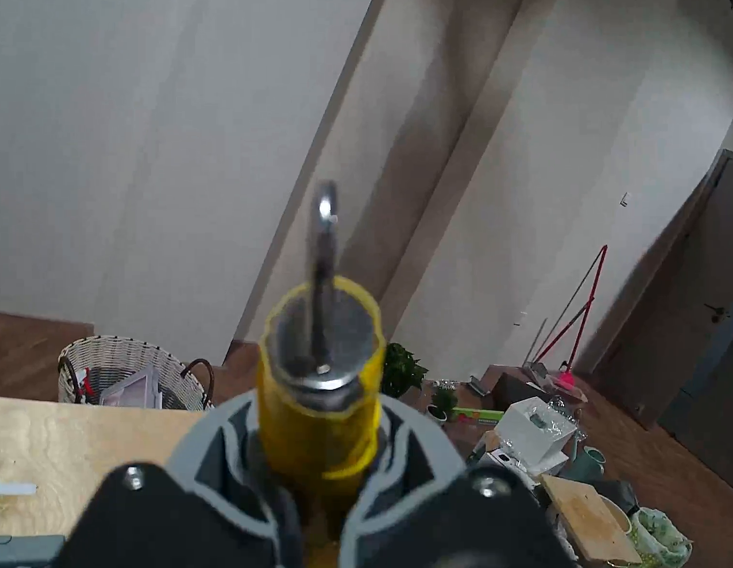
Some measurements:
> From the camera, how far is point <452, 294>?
Estimated at 2.37 m.
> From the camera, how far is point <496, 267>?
Estimated at 2.44 m.
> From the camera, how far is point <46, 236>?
Estimated at 1.48 m.
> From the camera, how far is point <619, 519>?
Estimated at 1.76 m.
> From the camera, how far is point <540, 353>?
Estimated at 3.56 m.
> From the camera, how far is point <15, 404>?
Estimated at 0.38 m.
